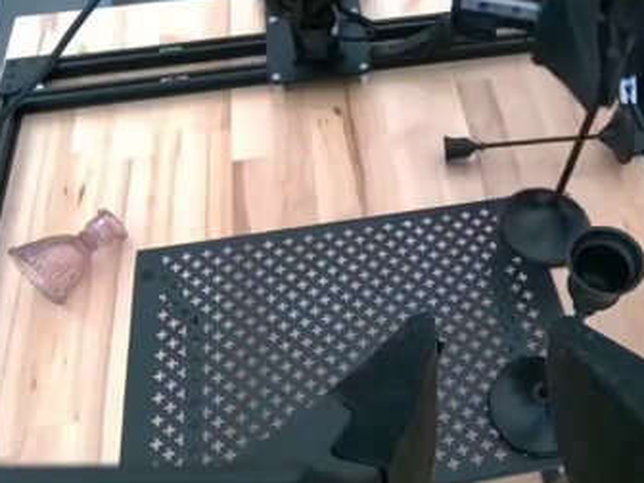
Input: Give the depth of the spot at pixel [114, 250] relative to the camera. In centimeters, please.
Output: Approximately 69.7 cm
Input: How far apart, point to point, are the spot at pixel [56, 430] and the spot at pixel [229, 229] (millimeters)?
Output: Approximately 243 mm
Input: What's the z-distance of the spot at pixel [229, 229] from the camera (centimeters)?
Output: Approximately 69.0 cm
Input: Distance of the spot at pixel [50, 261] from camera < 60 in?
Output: Yes
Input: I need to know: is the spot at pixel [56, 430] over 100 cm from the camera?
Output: No
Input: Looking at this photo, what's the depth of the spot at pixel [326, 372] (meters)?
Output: Approximately 0.452 m
